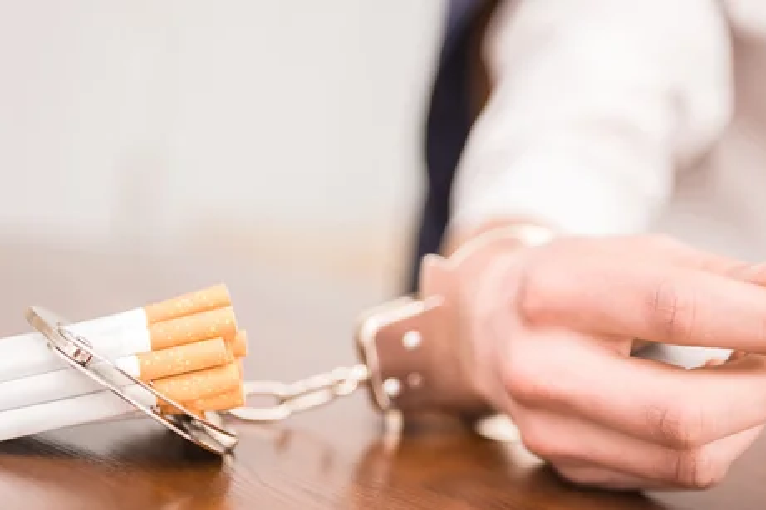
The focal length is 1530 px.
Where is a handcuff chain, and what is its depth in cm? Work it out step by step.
Location: (299, 394)
Edge pixels: (230, 412), (369, 374)
Size in pixels = √((369 − 230)² + (412 − 374)²) = 144 px
Physical size ≈ 4.3 cm
Distance from the camera = focal length × physical size ÷ size in pixels = 1530 × 4.3 ÷ 144 = 45.7 cm
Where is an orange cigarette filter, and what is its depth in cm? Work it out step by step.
Location: (183, 359)
Edge pixels: (140, 367), (231, 351)
Size in pixels = √((231 − 140)² + (367 − 351)²) = 92 px
Physical size ≈ 2.4 cm
Distance from the camera = focal length × physical size ÷ size in pixels = 1530 × 2.4 ÷ 92 = 39.9 cm
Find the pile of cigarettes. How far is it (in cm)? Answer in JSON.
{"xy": [72, 397], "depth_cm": 38.8}
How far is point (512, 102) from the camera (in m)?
0.598
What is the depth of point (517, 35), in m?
0.617
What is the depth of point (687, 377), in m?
0.392
